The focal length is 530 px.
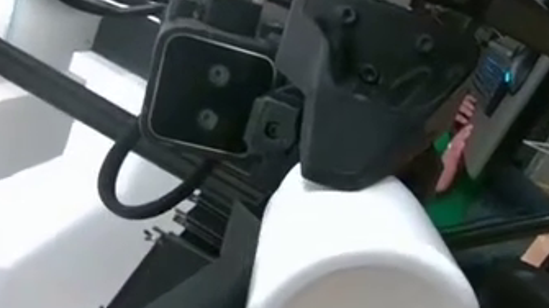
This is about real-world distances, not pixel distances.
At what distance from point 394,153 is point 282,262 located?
0.049 meters

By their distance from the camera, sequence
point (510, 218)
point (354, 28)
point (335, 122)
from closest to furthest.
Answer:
1. point (335, 122)
2. point (354, 28)
3. point (510, 218)

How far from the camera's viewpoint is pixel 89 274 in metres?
2.700

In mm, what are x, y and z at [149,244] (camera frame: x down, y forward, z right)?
(495, 2922, -664)

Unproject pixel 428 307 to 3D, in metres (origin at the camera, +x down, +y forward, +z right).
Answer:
(0.026, 0.087, 0.026)

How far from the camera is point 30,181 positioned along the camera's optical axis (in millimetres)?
3054

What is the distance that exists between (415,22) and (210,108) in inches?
3.44

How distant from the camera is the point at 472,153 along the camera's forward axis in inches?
48.73

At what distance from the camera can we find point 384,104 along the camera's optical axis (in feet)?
0.461

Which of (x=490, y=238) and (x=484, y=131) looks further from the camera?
(x=484, y=131)

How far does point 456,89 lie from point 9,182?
323.3 centimetres

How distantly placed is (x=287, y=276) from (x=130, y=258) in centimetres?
287.8

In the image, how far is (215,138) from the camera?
214mm

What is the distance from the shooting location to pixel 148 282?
2706 millimetres

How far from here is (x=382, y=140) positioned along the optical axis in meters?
0.129

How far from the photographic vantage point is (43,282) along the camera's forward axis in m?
2.611

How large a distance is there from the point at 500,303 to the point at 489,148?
1.147 metres

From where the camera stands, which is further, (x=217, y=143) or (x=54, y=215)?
(x=54, y=215)

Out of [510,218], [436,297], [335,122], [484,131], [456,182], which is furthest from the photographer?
[456,182]

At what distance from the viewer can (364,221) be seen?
0.322ft

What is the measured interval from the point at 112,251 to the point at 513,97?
2.251 meters

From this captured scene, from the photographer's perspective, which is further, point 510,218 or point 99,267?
point 99,267

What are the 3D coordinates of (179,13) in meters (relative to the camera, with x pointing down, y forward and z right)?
(-0.055, 0.218, -0.037)
